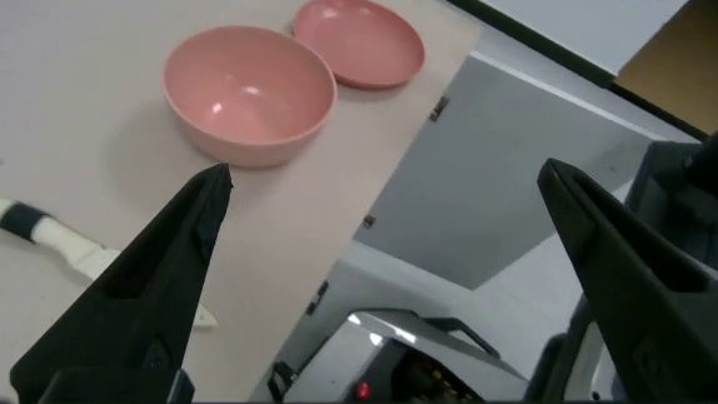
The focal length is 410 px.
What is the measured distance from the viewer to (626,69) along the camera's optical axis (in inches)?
84.51

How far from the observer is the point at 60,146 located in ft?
1.204

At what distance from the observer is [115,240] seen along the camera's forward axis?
33.0cm

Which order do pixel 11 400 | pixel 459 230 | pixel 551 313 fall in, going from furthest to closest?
pixel 551 313, pixel 459 230, pixel 11 400

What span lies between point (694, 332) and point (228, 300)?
305 millimetres

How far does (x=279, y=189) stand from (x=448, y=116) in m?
0.440

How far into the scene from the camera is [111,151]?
0.376 meters

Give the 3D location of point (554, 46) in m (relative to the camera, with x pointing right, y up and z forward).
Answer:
(0.997, 0.791, 2.069)

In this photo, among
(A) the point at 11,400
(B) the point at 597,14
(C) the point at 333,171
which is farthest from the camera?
(B) the point at 597,14

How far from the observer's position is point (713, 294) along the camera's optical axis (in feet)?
0.257

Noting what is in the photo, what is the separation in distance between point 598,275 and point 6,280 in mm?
373

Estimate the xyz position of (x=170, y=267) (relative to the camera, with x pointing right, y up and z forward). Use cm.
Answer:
(-4.0, -1.4, 8.7)

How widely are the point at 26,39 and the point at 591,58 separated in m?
2.301

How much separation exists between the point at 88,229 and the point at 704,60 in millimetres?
3349

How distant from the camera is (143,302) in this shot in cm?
7.8

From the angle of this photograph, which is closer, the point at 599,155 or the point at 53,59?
the point at 53,59

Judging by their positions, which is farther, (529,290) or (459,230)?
(529,290)

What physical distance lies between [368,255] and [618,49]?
1.716 metres

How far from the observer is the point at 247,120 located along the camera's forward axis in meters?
0.419

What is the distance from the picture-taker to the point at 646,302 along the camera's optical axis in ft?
0.271

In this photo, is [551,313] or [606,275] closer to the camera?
[606,275]

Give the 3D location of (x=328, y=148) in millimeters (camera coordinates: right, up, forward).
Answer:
(-33, 57, 436)

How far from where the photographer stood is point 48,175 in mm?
349
